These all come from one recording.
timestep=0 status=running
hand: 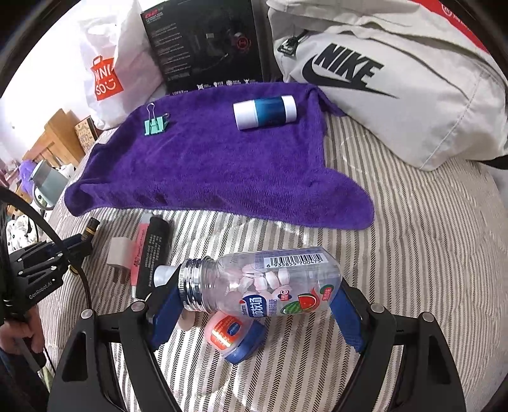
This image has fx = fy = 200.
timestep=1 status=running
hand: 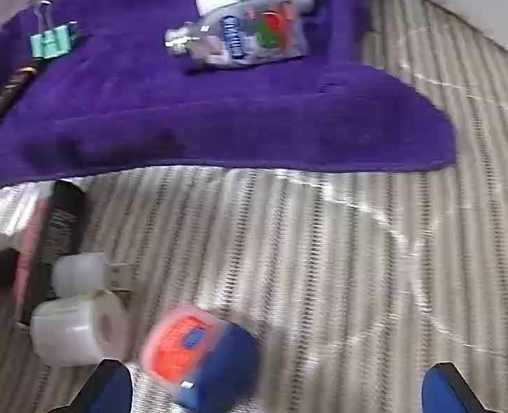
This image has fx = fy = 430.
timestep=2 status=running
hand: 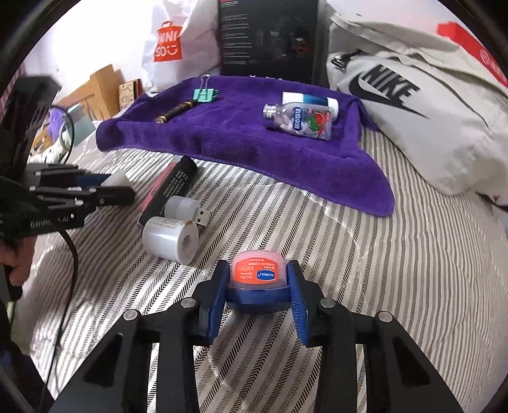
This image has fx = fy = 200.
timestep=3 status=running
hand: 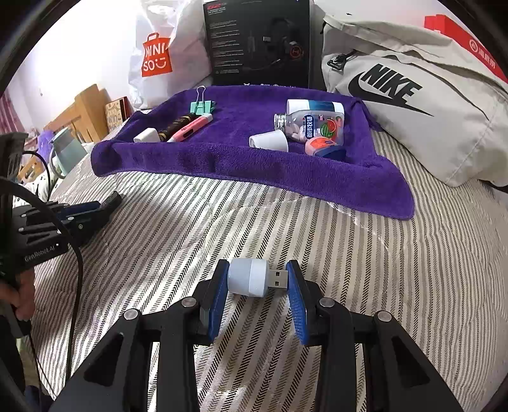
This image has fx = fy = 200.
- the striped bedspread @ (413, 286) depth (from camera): 10.7cm.
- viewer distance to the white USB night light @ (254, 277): 10.5cm.
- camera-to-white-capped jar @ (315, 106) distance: 21.5cm.
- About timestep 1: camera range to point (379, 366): 14.3cm.
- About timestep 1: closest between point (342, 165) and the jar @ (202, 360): The jar @ (202, 360).
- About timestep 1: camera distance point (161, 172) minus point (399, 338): 7.7cm.
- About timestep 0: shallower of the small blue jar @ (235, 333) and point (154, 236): The small blue jar @ (235, 333).
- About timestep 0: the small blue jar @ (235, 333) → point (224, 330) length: 0.8cm.
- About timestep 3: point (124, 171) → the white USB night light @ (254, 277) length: 24.1cm.
